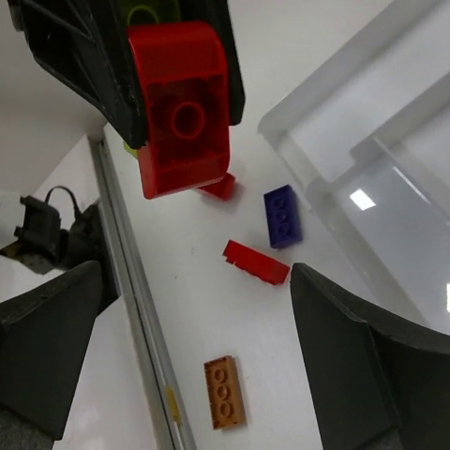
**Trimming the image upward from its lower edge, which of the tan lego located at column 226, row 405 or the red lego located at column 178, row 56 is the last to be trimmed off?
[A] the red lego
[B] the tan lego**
[A]

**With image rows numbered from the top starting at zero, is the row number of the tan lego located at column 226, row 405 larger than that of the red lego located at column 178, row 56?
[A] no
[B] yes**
[B]

